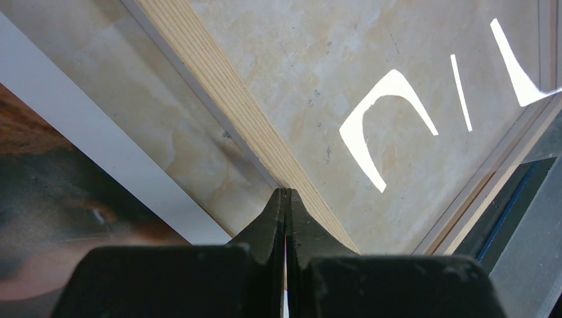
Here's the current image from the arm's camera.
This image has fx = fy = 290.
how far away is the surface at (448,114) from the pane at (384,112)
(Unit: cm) Roughly 8.1 centimetres
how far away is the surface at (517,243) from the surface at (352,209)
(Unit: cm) Roughly 35.8 centimetres
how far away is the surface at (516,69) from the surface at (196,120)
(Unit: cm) Roughly 32.3 centimetres
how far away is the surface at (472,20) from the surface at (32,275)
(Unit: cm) Roughly 32.0 centimetres
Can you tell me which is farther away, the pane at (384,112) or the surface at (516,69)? The surface at (516,69)
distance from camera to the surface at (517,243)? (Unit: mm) Roughly 408 millimetres
